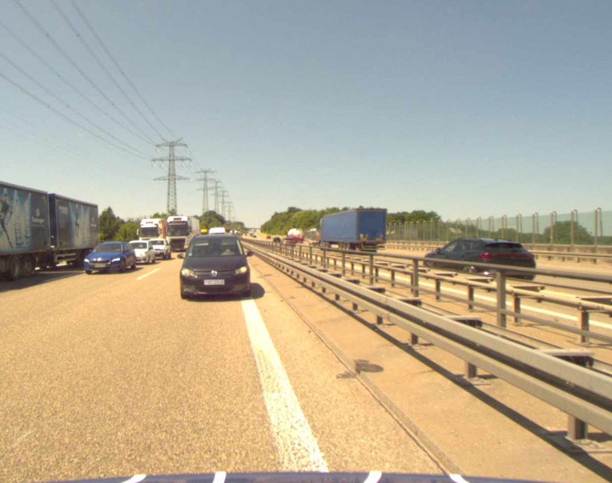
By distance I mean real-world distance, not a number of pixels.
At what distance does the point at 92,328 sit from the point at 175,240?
40.1 meters

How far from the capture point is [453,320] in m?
8.77

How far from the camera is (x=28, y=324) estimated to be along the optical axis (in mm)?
8425

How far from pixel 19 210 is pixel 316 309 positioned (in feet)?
46.4

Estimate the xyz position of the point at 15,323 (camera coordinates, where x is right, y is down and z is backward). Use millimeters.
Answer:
(-5956, 1693, -8419)

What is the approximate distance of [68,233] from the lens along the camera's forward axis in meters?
22.5

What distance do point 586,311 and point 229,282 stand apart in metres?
6.57

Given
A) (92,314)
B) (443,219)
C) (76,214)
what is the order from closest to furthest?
1. (92,314)
2. (76,214)
3. (443,219)

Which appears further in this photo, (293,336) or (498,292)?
(498,292)

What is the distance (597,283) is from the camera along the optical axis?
10.8 meters

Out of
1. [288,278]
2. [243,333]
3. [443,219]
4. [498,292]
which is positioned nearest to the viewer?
[243,333]

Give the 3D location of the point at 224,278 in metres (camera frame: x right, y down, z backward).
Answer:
(-2.00, 0.88, -10.67)

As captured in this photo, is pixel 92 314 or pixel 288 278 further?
pixel 288 278

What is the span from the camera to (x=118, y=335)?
7.47 metres

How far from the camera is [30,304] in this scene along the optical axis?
11080mm

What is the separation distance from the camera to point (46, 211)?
19.8 m

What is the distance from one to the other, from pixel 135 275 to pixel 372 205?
22086mm

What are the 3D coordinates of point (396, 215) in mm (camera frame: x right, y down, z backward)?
(6574, -1980, -37674)

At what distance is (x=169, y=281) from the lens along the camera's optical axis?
663 inches

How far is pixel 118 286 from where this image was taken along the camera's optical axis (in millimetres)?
15024

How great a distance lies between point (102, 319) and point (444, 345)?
285 inches

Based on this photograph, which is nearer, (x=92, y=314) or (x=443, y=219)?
(x=92, y=314)

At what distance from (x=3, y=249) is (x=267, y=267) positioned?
11.5 meters
